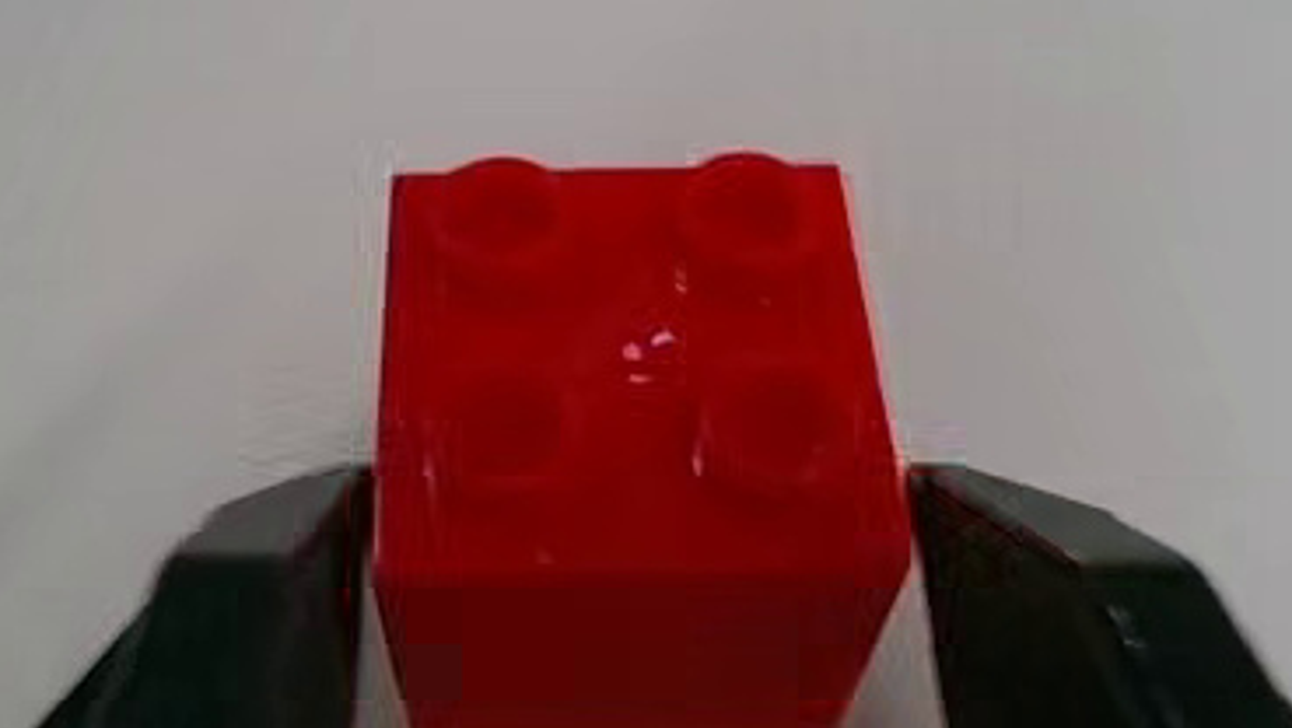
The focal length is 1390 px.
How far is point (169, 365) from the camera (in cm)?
12.6
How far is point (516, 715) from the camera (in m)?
0.101
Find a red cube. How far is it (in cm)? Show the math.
Position in the image: (638, 477)
Endpoints: (377, 479), (902, 465)
Span in pixels = sqrt((902 - 377)^2 + (479 - 465)^2) = 525 px
Physical span ≈ 3.3 cm
Depth = focal length * physical span / span in pixels = 1390 * 3.3 / 525 = 8.7 cm
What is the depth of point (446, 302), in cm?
9.5
